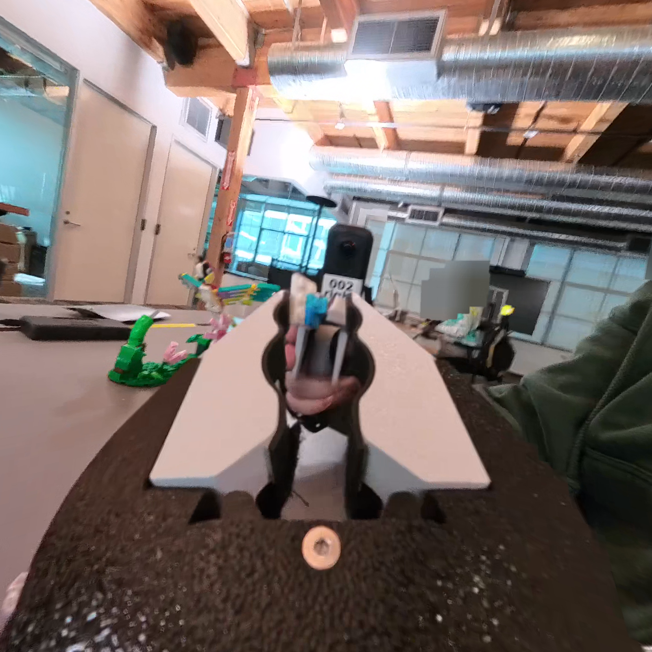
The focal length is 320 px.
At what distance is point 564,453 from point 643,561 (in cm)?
9.1

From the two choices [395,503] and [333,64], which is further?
[333,64]

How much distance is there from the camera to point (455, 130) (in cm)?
460.8

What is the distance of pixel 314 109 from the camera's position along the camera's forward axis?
470.0 centimetres

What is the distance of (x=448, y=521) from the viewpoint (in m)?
0.06

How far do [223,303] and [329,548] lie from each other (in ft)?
1.47

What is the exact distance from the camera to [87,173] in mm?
3532

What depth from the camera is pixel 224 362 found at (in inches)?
3.63

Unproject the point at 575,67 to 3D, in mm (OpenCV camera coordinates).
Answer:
(1656, -1722, 2172)

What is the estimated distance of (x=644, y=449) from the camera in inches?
9.36

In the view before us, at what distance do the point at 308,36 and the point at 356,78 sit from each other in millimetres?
1336

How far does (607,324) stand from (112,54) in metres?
5.04

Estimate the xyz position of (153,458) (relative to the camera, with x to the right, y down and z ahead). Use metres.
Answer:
(-0.036, 0.028, 0.066)

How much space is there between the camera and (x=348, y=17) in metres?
2.80

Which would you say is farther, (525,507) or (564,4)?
(564,4)

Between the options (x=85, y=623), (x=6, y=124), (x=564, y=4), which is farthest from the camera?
(x=6, y=124)

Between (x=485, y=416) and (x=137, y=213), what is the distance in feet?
16.75

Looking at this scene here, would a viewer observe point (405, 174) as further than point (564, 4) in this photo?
Yes

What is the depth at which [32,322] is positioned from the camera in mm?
412

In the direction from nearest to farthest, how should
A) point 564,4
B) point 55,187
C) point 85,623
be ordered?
point 85,623, point 564,4, point 55,187

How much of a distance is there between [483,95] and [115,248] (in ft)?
14.20

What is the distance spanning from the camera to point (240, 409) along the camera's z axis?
3.04 inches

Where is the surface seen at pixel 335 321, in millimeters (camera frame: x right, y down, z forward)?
(5, -3, 176)
